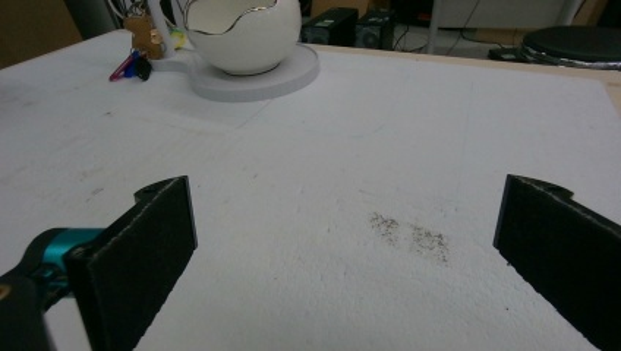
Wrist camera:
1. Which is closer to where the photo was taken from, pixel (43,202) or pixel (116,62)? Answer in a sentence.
It looks like pixel (43,202) is nearer.
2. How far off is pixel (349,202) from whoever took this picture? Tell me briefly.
About 0.228 m.
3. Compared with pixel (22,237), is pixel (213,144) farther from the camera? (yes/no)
yes
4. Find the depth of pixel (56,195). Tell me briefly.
Looks like 0.254 m.
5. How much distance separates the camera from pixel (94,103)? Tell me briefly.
0.383 m, roughly.
